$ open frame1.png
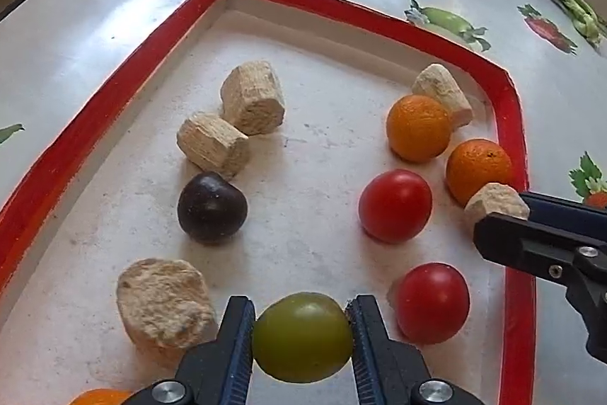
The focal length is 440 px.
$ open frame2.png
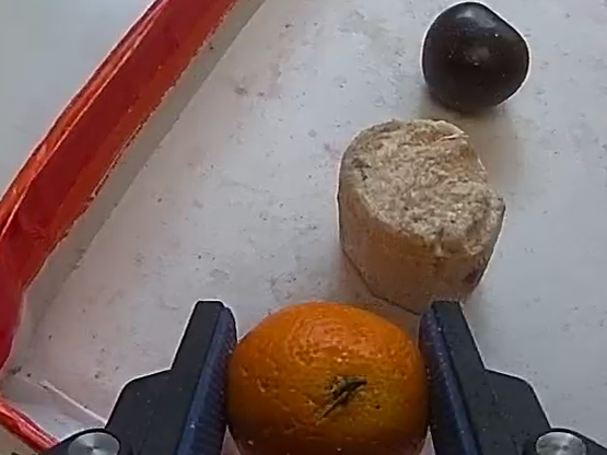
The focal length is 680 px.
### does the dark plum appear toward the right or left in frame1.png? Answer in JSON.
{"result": "left"}

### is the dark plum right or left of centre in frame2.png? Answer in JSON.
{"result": "right"}

